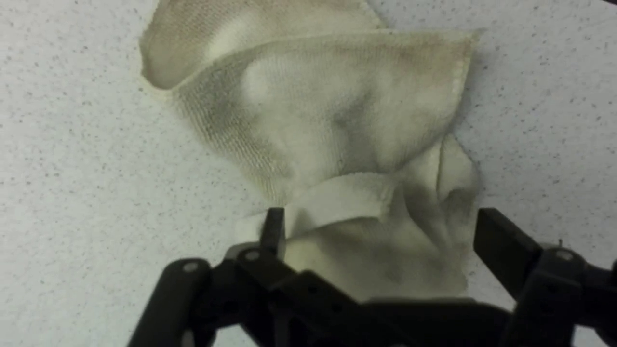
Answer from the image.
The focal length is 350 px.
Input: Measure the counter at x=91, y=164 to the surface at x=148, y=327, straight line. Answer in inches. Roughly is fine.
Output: Looks like 7in.
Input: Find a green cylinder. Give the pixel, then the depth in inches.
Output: I don't see any green cylinder in this image.
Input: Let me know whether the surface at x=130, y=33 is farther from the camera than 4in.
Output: yes
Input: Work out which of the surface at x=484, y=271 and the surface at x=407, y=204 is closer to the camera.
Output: The nearer one is the surface at x=407, y=204.
